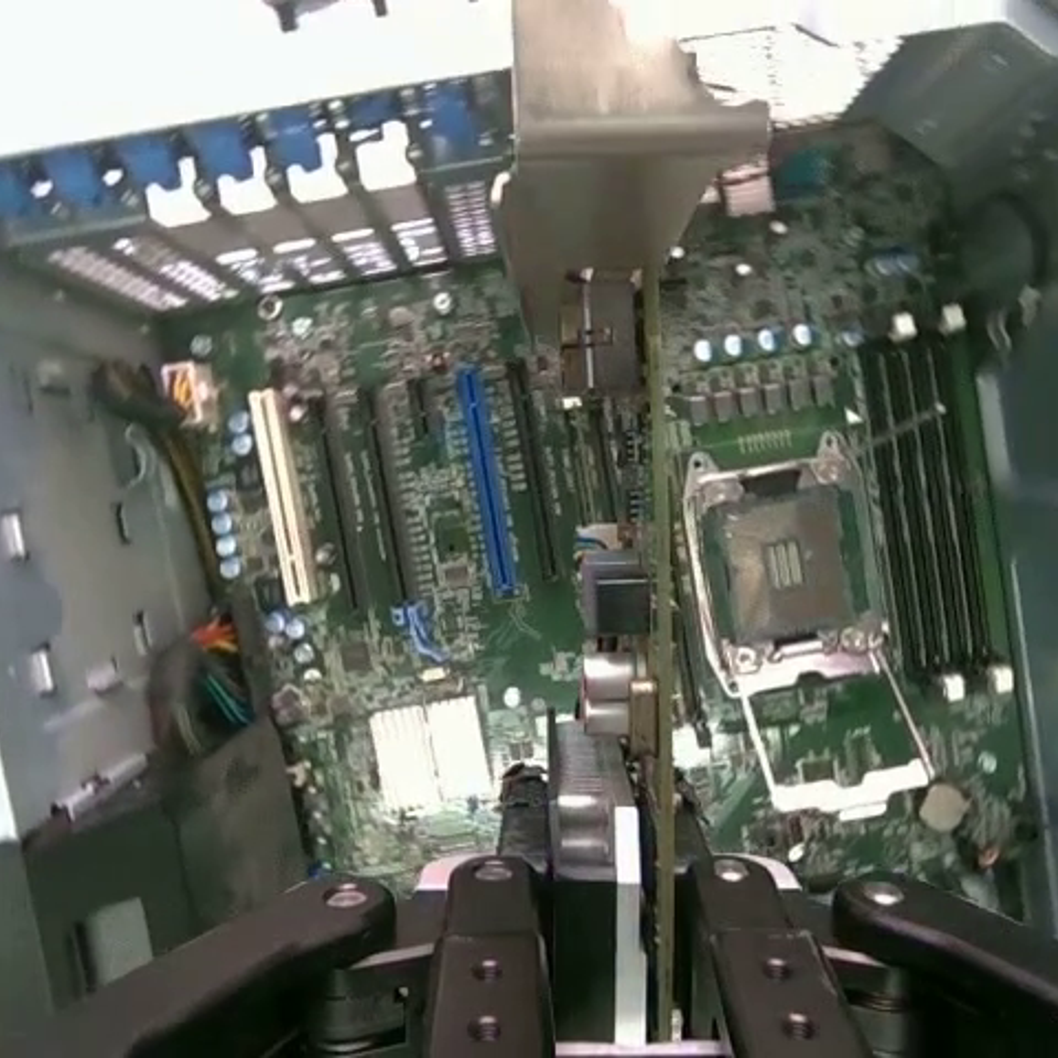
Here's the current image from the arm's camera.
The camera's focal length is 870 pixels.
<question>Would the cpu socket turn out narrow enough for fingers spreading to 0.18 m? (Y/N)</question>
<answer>Y</answer>
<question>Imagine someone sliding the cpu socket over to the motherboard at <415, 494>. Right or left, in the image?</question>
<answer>left</answer>
